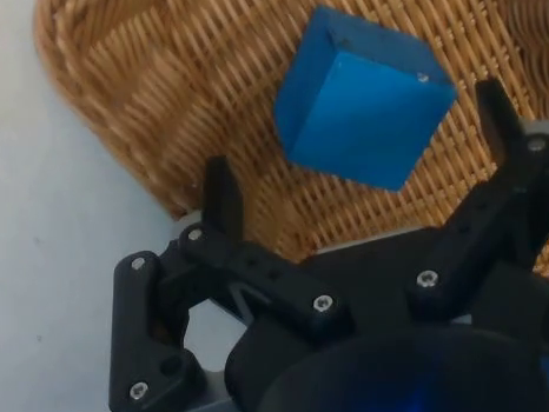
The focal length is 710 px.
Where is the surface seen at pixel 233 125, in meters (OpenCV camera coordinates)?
(-0.018, -0.036, 0.324)

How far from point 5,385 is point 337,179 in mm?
236

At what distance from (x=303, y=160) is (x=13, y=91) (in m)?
0.138

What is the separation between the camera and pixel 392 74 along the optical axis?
0.258m

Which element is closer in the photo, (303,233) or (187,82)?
(187,82)

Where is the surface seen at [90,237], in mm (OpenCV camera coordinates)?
(-95, 16, 369)

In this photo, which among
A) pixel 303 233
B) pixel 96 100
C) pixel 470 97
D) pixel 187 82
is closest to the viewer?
pixel 96 100

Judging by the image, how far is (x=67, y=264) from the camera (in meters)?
0.377

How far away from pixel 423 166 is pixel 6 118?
197 mm

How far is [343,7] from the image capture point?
304 millimetres

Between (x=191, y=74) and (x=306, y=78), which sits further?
(x=191, y=74)

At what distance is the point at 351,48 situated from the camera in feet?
0.845

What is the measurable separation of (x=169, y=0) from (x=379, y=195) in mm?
139

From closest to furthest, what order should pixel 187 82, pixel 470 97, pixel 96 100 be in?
pixel 96 100, pixel 187 82, pixel 470 97

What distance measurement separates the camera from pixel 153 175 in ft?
0.928

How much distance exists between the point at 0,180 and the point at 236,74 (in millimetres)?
127

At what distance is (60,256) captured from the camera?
0.374 metres

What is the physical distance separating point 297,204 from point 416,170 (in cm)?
6.0

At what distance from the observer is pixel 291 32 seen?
307mm

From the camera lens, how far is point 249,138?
330mm

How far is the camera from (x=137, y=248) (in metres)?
0.376

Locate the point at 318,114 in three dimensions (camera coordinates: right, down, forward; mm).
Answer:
(16, -34, 266)

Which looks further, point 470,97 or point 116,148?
point 470,97
